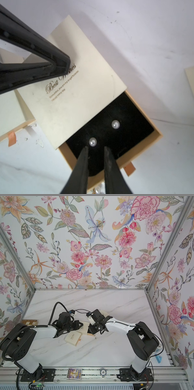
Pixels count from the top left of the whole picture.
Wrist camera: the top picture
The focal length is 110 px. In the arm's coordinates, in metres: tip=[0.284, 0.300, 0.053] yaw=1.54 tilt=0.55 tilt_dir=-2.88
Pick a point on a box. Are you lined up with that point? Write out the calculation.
Box: at (78, 80)
Spot straight below the gripper: (99, 146)
Offset right in the image ≈ -0.020 m
Offset up in the image ≈ 0.062 m
Image right, in the arm's axes = (cos(yaw), sin(yaw)) = (cos(1.54), sin(1.54)) = (0.031, 1.000)
Image up, in the arm's axes = (-sin(yaw), cos(yaw)) = (-1.000, 0.031)
Move = offset right × image right + offset up × image up = -0.020 × (0.031, 1.000) + 0.062 × (-1.000, 0.031) = (-0.063, -0.018) m
Goal = tip + move = (0.284, 0.300) + (-0.063, -0.018) = (0.221, 0.282) m
Length of the move = √((-0.063)² + (-0.018)²) = 0.066 m
Lined up (within 0.02 m)? 0.066 ≥ 0.02, so no
